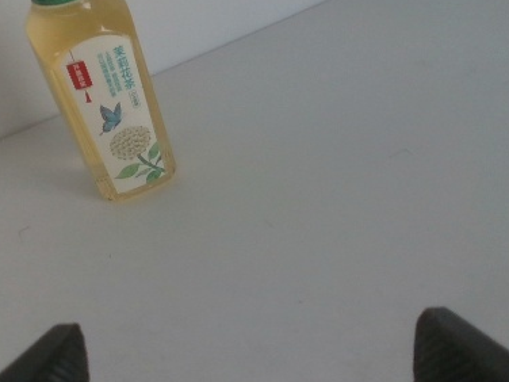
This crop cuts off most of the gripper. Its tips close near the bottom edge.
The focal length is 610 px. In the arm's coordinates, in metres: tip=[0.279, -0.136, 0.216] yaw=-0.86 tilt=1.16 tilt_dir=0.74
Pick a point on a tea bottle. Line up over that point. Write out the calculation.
Tea bottle: pixel (106, 90)
Where the gripper would land: below the image
Error right in the image ≈ -0.090 m
Error up in the image ≈ 0.261 m
Image right, in the arm's axes = (cos(yaw), sin(yaw)) = (cos(-0.86), sin(-0.86)) = (0.652, -0.758)
Image up, in the arm's axes = (-sin(yaw), cos(yaw)) = (0.758, 0.652)
Move = error right · image right + error up · image up = -0.090 · (0.652, -0.758) + 0.261 · (0.758, 0.652) = (0.139, 0.238) m
Target = tip + move = (0.279, -0.136) + (0.139, 0.238) = (0.418, 0.102) m
Distance to move = √(0.139² + 0.238²) = 0.276 m
Lined up before moving (within 0.02 m)? 0.276 ≥ 0.02, so no
